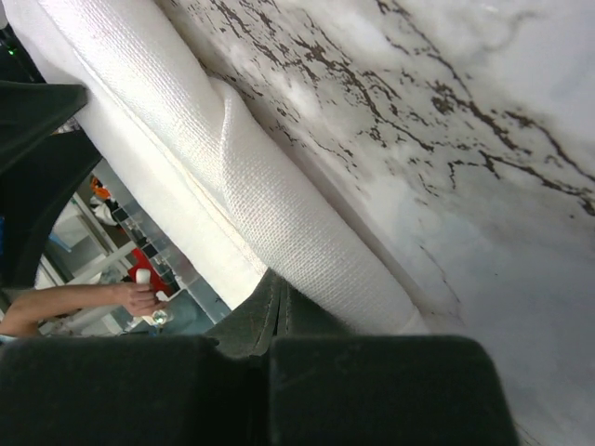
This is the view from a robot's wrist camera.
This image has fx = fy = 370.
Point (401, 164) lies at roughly 7.0 centimeters from the camera.
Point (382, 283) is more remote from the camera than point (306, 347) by 5.8 centimeters.
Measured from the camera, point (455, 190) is 6.3 centimeters away.
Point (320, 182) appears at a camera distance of 9.7 centimeters.
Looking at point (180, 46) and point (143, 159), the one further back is point (143, 159).
